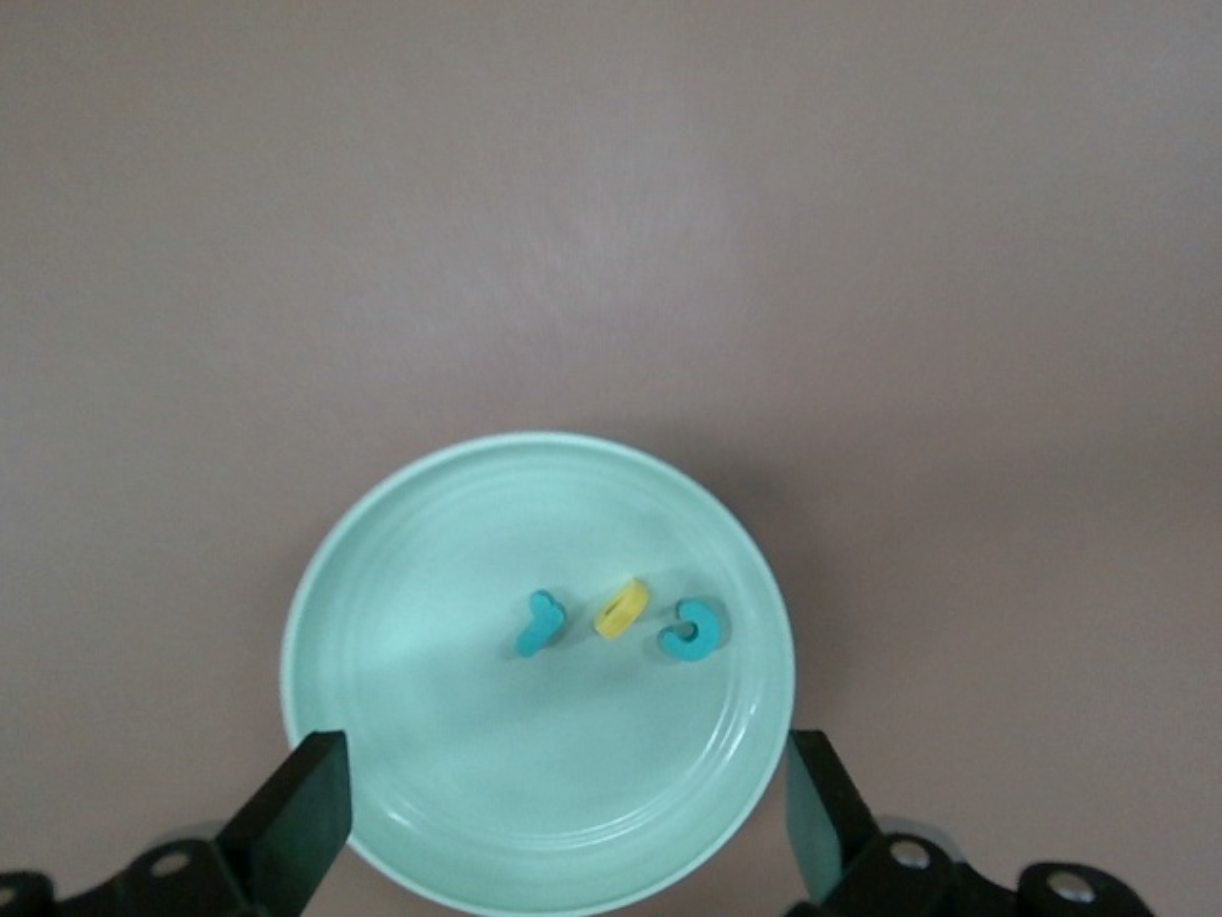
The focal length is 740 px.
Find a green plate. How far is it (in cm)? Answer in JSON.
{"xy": [558, 782], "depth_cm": 30.7}
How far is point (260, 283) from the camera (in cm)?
28.7
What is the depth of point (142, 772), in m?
0.304
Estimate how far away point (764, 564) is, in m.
0.284
